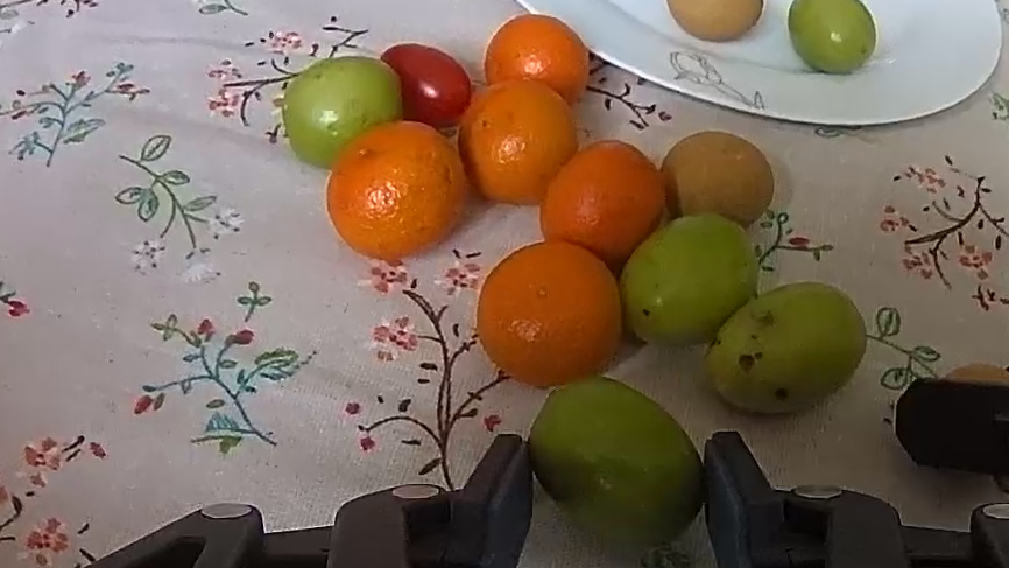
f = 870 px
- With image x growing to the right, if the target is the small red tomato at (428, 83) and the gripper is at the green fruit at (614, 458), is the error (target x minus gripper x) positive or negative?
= negative
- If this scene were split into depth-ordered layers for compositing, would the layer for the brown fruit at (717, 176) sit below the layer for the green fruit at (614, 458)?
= yes
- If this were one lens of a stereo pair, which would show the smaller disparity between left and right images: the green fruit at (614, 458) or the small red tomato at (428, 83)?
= the small red tomato
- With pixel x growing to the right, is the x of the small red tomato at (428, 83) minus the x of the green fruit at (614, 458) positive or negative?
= negative
